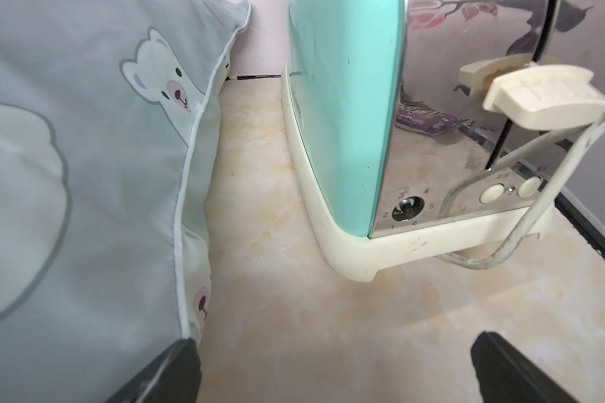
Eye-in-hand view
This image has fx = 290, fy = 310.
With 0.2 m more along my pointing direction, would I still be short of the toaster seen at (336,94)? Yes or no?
No.
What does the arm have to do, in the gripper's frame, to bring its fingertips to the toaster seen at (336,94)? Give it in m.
0.003 m left, 0.065 m up, 0.078 m forward.
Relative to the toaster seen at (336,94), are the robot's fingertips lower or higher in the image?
Lower.
